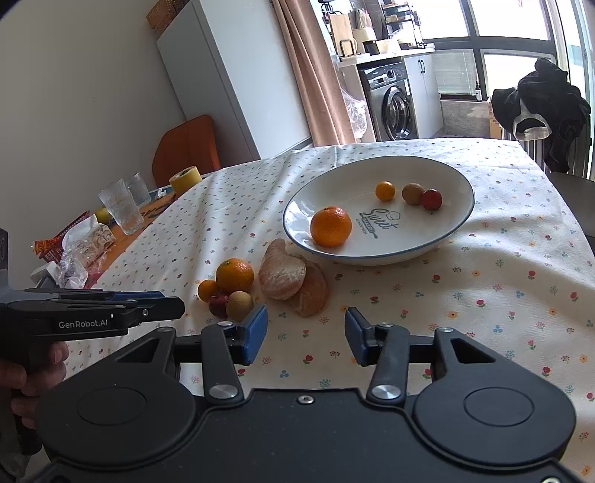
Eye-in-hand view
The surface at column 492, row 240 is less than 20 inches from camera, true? yes
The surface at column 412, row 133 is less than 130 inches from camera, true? yes
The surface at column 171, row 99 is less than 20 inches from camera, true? no
